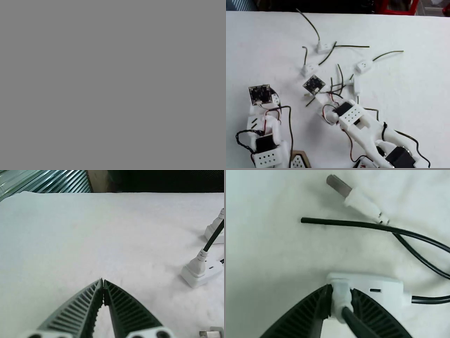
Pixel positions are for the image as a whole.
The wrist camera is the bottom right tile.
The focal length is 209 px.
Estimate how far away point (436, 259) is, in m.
0.17
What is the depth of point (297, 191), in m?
0.16
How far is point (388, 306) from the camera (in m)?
0.16
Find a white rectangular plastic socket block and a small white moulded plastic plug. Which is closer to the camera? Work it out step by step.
White rectangular plastic socket block: at (376, 289), depth ≈ 15.8 cm
Small white moulded plastic plug: at (340, 304), depth ≈ 11.9 cm
Compare the depths: 11.9 < 15.8
Answer: small white moulded plastic plug
